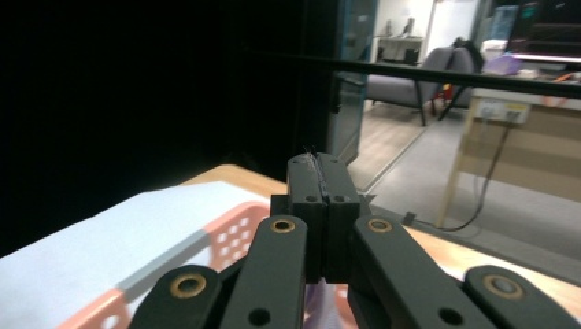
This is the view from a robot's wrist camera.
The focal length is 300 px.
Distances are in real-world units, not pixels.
Find the distance between the point at 274,233 and the point at 398,209.
around 1.68 m
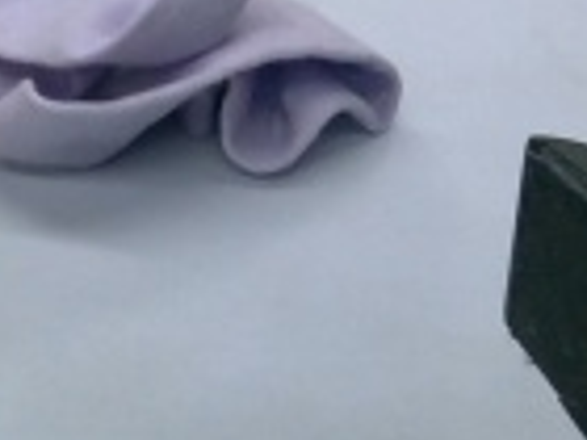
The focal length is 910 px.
Find the distance between the point at 501,312 and the point at 505,119.
around 0.07 m
